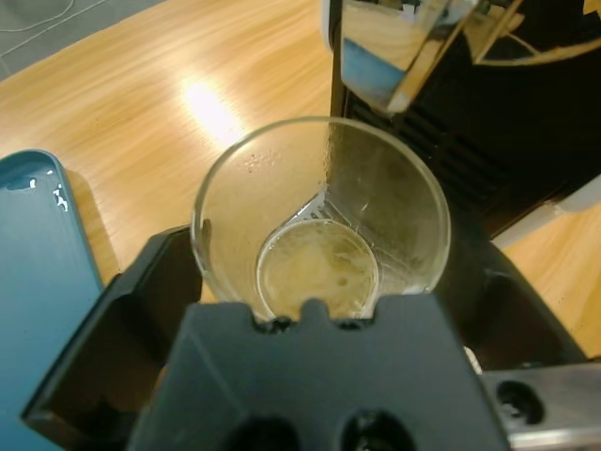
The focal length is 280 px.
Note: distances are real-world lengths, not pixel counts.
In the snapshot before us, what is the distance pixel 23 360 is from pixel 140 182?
0.438 ft

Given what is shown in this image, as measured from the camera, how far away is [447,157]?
0.09m

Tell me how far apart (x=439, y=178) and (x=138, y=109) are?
10.22 inches

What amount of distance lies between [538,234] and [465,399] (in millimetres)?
212

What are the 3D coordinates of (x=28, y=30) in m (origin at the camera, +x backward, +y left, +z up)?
(-1.549, 1.659, 1.271)

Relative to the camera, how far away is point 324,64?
26.9 centimetres

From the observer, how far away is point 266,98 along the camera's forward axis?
0.25 meters

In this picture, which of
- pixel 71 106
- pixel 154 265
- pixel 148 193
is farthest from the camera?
pixel 71 106

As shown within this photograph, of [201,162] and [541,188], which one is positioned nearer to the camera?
[541,188]

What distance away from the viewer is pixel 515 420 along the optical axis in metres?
0.04

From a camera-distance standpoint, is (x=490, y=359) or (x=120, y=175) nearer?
(x=490, y=359)

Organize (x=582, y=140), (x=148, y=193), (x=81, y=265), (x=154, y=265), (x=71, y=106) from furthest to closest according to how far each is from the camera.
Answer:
(x=71, y=106), (x=148, y=193), (x=81, y=265), (x=154, y=265), (x=582, y=140)

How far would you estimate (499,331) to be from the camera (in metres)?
0.08

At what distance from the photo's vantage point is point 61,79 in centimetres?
26.1

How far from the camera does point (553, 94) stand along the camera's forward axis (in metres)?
0.06

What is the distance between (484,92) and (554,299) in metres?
0.17

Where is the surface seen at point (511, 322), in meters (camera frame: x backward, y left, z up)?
(-0.073, -0.054, -0.021)

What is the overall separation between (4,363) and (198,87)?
0.815ft

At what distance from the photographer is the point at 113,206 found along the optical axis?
0.670 ft

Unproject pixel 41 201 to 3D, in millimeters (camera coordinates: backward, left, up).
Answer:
(-202, 195, 31)

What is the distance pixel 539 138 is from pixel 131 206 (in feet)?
0.76

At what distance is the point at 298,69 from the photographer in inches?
10.48

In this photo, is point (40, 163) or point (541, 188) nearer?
point (541, 188)
